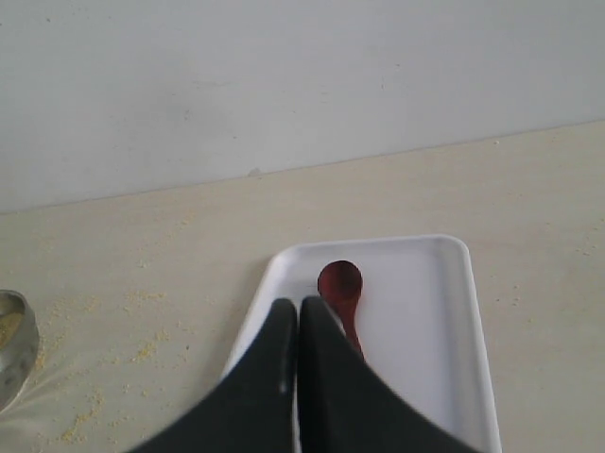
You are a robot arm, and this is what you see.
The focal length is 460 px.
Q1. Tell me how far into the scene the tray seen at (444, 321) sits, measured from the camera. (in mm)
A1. 375mm

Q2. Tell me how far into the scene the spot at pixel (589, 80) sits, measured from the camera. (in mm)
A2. 573mm

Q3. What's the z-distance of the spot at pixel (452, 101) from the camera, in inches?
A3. 24.0in

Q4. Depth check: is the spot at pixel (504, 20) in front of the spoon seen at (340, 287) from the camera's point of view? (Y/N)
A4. N

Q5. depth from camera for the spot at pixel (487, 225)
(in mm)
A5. 471mm

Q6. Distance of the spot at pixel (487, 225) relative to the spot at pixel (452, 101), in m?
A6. 0.208m

